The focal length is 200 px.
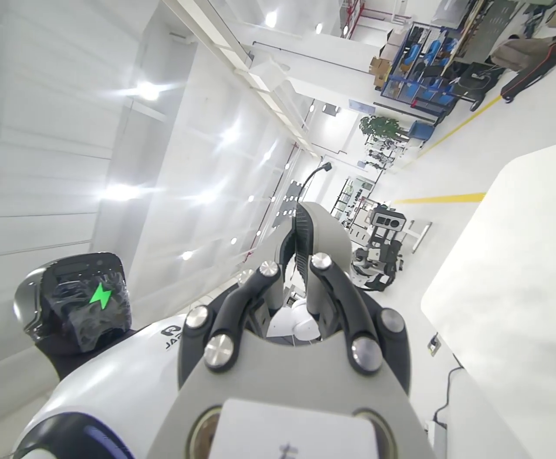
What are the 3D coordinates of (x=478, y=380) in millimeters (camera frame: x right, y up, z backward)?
(371, -333, -388)

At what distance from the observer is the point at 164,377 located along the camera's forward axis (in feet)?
1.131

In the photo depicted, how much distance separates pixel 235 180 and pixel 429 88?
17.999 ft

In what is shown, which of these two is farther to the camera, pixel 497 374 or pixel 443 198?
pixel 443 198

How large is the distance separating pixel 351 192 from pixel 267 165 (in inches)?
132.96

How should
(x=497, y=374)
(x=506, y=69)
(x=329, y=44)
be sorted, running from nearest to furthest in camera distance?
(x=497, y=374) < (x=506, y=69) < (x=329, y=44)

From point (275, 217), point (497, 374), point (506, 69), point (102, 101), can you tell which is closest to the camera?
point (497, 374)

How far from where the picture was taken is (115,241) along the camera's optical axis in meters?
4.296

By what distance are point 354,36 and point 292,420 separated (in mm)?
8346

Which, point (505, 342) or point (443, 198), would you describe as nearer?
point (505, 342)

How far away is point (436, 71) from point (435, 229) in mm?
3003

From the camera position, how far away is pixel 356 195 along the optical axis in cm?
714.1

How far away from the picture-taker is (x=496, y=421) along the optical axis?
867mm

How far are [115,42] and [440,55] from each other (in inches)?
218.95

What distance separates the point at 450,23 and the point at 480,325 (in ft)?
14.302

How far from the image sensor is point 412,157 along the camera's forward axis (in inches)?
195.05

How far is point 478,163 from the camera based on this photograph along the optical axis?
2143 mm

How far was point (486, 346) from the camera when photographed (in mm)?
411

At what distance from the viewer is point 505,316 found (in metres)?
0.407

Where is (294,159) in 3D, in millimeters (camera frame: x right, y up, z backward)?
(-18, 2448, -8592)

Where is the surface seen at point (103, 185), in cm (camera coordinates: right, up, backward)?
(-380.1, 57.9, -384.4)

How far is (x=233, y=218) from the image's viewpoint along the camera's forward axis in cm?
701.8
